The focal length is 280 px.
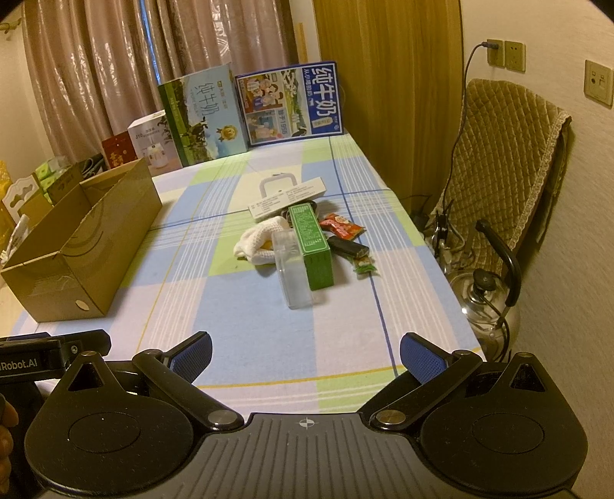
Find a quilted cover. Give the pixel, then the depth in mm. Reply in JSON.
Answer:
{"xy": [499, 165], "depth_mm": 637}

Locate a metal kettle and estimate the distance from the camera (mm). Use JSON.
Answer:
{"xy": [486, 303], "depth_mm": 445}

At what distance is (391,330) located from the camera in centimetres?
29.0

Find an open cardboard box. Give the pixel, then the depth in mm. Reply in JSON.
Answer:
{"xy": [83, 246], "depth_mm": 326}

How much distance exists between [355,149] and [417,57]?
1.481 ft

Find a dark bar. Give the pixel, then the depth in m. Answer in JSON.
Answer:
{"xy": [347, 248], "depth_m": 0.375}

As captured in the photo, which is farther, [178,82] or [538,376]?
[178,82]

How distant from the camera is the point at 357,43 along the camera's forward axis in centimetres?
67.4

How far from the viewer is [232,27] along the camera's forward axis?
3.769 ft

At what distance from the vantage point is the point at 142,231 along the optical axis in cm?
51.1

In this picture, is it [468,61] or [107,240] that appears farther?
[468,61]

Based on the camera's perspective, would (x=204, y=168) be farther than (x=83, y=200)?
Yes

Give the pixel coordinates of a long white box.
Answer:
(288, 198)

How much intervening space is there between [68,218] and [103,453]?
698mm

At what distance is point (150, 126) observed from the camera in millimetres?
672

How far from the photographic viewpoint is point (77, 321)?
0.358 m

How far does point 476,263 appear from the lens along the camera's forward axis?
0.787 m

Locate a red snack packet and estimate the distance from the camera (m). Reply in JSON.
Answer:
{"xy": [342, 227], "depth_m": 0.422}

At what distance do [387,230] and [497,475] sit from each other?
410mm

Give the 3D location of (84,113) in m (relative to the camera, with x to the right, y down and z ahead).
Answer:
(-1.454, -1.003, 1.264)

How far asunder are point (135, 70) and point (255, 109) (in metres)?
1.217

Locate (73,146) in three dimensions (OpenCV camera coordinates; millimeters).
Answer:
(-1694, -867, 1441)

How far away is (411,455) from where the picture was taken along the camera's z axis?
4.4 cm
